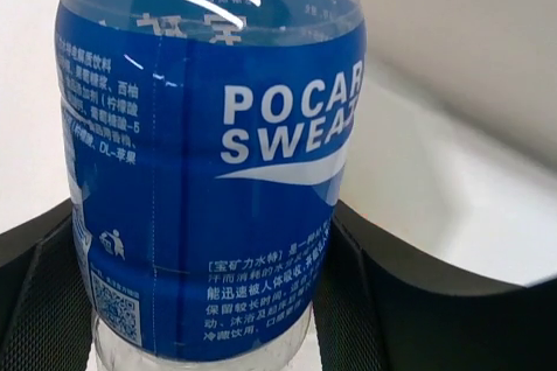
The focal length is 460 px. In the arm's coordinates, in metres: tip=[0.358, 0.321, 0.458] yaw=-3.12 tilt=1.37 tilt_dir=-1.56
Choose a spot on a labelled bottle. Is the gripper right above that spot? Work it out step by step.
Labelled bottle: pixel (210, 27)
Where the gripper would land: (208, 187)
Offset right in the picture ≈ -0.001 m
Offset up in the picture ≈ -0.005 m, after correcting for the viewing angle (in raw pixels, the point is above the landing spot)
Picture right, in the arm's axes = (cos(yaw), sin(yaw)) = (cos(-3.12), sin(-3.12)) = (-1.000, -0.022)
Picture up, in the arm's axes = (-sin(yaw), cos(yaw)) = (0.022, -1.000)
Move = offset right × picture right + offset up × picture up = -0.001 × (-1.000, -0.022) + (-0.005) × (0.022, -1.000) = (0.001, 0.005) m
Goal = tip + move = (0.358, 0.321) + (0.001, 0.005) = (0.359, 0.326) m
Length of the move = √(0.001² + 0.005²) = 0.005 m
Lined up (within 0.02 m)? 0.005 < 0.02, so yes
